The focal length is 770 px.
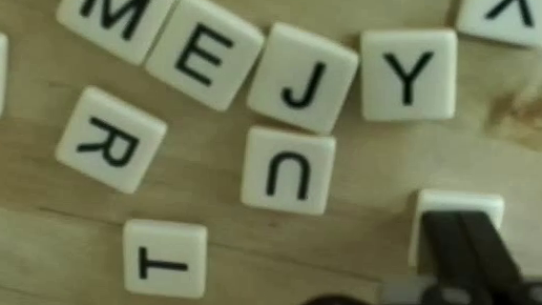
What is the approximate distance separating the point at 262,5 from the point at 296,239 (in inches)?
2.17

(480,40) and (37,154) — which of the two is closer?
(480,40)

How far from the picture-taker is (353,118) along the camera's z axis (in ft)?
0.535

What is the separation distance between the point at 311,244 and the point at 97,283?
53 millimetres

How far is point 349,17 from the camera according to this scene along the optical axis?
15.3cm

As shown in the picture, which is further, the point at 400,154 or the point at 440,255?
the point at 400,154

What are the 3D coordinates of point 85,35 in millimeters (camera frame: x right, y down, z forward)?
(-36, -23, 155)

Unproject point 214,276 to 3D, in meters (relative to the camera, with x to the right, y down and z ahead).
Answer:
(-0.013, 0.030, 0.184)

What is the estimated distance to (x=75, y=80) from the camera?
0.539 feet

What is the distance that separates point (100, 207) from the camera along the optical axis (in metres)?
0.178

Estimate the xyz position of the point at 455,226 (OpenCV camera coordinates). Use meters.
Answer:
(0.038, 0.015, 0.154)

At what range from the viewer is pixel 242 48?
0.504ft

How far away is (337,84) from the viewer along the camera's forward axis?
15.5 centimetres

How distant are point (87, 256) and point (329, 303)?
0.084m

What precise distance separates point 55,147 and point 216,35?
47mm

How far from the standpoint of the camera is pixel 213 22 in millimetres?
152

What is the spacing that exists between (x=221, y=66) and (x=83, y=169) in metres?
0.039

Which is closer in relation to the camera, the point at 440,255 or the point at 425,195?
the point at 440,255

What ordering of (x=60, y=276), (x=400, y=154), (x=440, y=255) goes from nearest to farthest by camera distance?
(x=440, y=255)
(x=400, y=154)
(x=60, y=276)

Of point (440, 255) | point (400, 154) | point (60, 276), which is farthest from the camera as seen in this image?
point (60, 276)

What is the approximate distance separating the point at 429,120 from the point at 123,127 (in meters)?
0.064

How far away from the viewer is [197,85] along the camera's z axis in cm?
15.8

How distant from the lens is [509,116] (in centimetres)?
16.0
